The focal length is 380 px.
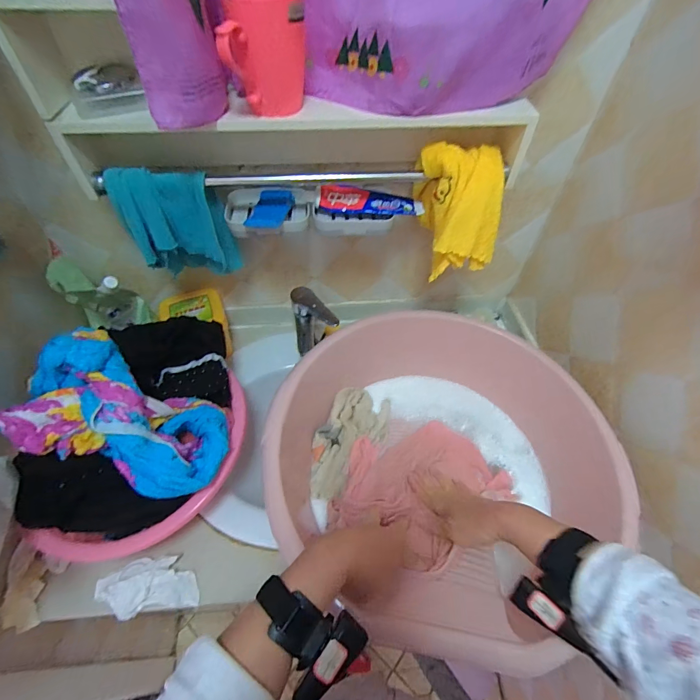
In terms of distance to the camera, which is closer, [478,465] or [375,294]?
[478,465]

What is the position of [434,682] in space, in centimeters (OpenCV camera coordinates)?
(23.5, 92.6, 104.6)

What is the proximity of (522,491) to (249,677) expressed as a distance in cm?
46.4

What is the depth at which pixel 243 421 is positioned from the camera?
0.60 meters

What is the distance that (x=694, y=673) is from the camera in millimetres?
257

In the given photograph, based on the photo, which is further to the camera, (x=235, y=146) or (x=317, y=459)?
(x=235, y=146)

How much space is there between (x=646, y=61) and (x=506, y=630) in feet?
2.29

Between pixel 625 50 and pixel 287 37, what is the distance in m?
0.45

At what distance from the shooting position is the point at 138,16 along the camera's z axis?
1.135 ft

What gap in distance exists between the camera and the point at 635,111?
49.9cm

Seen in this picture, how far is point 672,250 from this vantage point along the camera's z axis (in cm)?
46.5

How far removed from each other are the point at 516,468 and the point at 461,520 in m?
0.22

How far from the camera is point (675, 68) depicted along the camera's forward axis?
0.44 m

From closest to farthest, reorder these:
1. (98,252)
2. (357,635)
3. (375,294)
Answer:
(357,635), (98,252), (375,294)

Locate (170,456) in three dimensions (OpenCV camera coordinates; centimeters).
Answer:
(-22.3, 13.3, 46.6)

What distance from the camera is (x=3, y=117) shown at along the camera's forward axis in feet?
1.68

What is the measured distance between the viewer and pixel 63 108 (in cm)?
44.1

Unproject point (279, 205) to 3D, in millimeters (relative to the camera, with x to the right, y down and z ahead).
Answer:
(-112, -228, 592)

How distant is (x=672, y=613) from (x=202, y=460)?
50.1 cm

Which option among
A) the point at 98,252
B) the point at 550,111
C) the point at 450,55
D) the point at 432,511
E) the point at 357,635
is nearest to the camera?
the point at 357,635

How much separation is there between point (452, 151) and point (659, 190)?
0.27 meters

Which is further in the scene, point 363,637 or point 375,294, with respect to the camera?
point 375,294

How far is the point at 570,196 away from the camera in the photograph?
0.64 m
